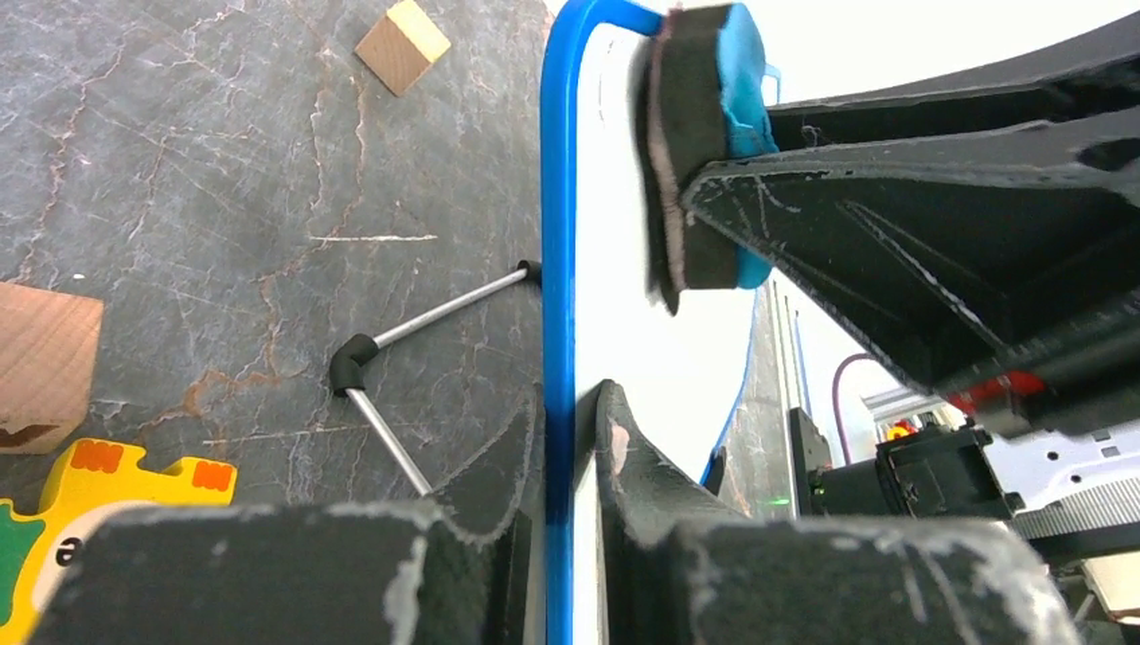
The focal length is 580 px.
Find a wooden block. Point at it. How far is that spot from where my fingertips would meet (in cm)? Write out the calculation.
Where the fingertips would meet: at (571, 397), depth: about 14.9 cm
Wooden block: at (49, 321), depth: about 12.7 cm
Forward = object depth - fingertip depth = 12.7 - 14.9 = -2.2 cm
Right of the fingertips: about -11.5 cm
Down from the fingertips: about -1.9 cm
Distance = sqrt(forward^2 + right^2 + down^2) = sqrt((-2.2)^2 + (-11.5)^2 + (-1.9)^2) = 11.9 cm
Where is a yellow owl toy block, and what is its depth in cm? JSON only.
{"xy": [101, 484], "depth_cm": 13.2}
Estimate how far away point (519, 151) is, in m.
0.377
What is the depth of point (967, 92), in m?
0.124
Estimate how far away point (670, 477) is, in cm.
8.6
